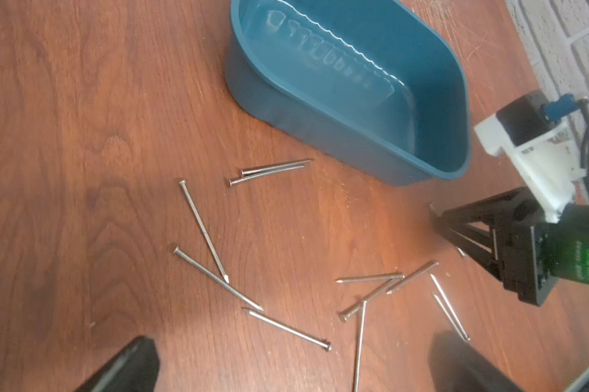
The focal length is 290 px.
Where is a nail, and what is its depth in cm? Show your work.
Location: (218, 263)
Edges: (181, 180), (227, 283)
Size in the image = √((227 − 181)² + (283 − 180)²) = 113 px
Physical size ≈ 7.6 cm
Depth = focal length × physical size ÷ size in the image = 290 × 7.6 ÷ 113 = 19.5 cm
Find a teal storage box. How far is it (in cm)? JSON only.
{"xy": [339, 68], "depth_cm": 31.9}
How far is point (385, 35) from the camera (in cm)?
32.3
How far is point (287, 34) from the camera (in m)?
0.30
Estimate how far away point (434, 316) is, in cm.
28.8
